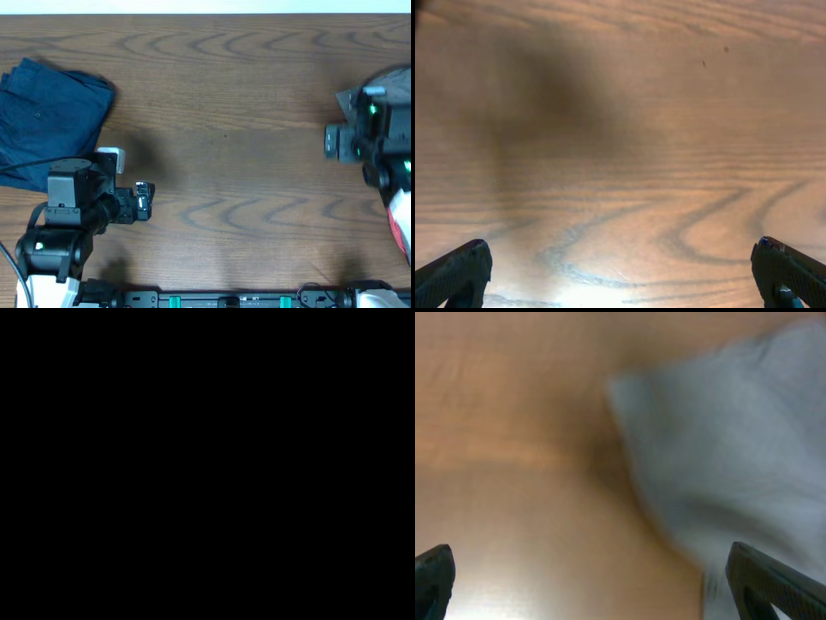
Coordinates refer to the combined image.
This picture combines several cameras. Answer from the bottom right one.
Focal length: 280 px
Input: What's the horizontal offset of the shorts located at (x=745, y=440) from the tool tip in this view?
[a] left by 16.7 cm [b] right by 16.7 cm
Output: b
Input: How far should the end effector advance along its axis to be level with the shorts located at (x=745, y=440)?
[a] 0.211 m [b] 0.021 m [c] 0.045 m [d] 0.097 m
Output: a
